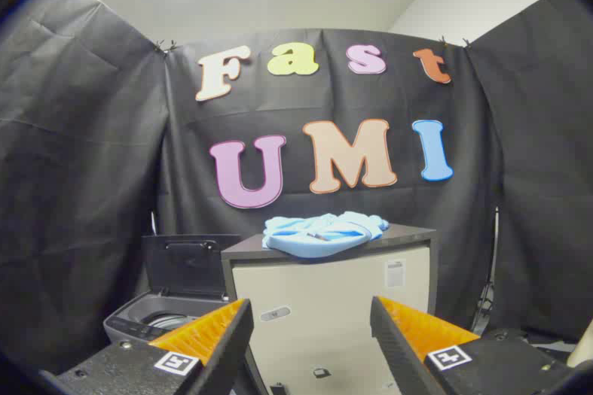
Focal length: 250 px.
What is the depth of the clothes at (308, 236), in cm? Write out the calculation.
True span ~ 20.2 cm
Opposite edges: (262, 240), (385, 231)
Span in the image = sqrt((385 - 262)**2 + (240 - 231)**2) = 123 px
Depth = focal length * true span / span in the image = 250 * 20.2 / 123 = 41.1 cm
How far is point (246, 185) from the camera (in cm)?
90.6
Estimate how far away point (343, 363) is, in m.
0.367
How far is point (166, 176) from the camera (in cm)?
87.9
